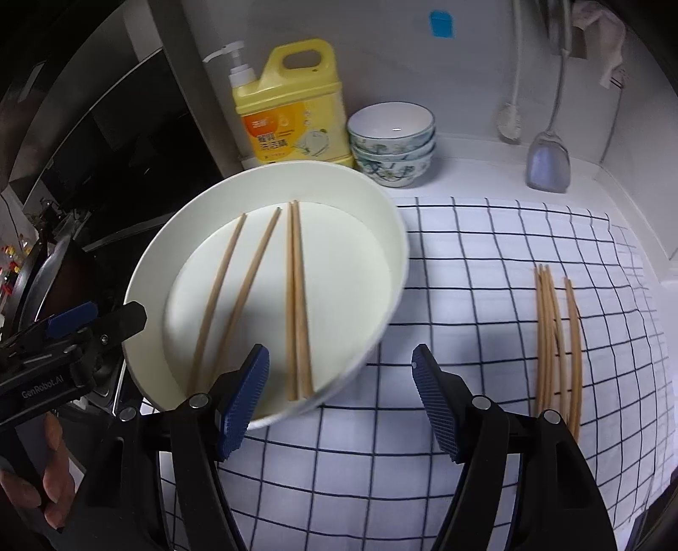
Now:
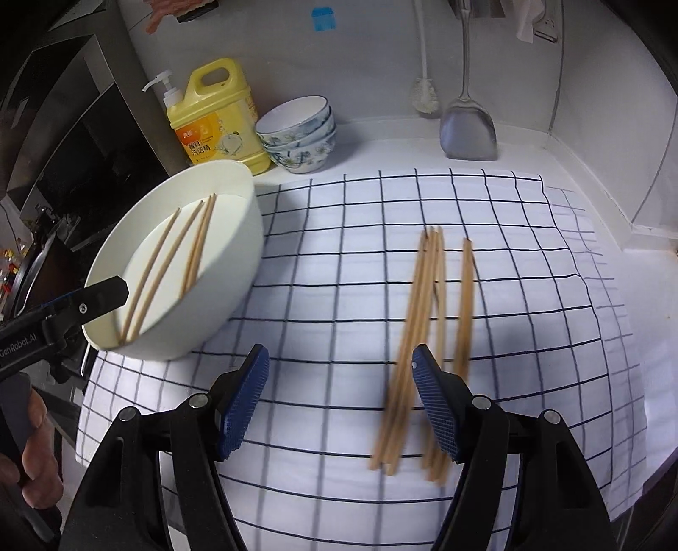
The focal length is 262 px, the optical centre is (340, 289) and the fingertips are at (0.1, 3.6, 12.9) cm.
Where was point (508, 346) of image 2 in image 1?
[600, 375]
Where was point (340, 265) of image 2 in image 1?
[473, 302]
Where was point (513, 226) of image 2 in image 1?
[593, 264]
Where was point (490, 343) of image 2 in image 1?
[591, 373]
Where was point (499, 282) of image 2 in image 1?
[592, 319]
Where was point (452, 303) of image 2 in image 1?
[566, 339]
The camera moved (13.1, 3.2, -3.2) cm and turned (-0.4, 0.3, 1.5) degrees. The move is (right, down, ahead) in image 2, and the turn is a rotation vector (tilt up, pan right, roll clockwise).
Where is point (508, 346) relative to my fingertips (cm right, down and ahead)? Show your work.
Match in image 1: (600, 375)
Lens distortion: too large to triangulate
Estimated depth ≈ 19.2 cm
Right of the camera ≈ 14.8 cm
Down from the camera ≈ 5.0 cm
Offset = (right, down, depth) - fingertips = (14.8, 5.0, 19.2) - (0.1, 3.6, 12.9) = (14.7, 1.4, 6.3) cm
If I closed now, would that point be between the fingertips? no
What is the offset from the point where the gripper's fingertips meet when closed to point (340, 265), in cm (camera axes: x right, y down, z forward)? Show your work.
Match in image 1: (473, 302)
Lens distortion: too large to triangulate
Estimated depth ≈ 26.8 cm
Right of the camera = (x - centre x) × depth / focal length = (340 - 340) × 26.8 / 262 = 0.0 cm
Down from the camera = (y - centre y) × depth / focal length = (265 - 289) × 26.8 / 262 = -2.5 cm
Offset = (right, down, depth) - fingertips = (0.0, -2.5, 26.8) - (0.1, 3.6, 12.9) = (-0.1, -6.1, 13.9) cm
If I closed now, would that point be between the fingertips? no
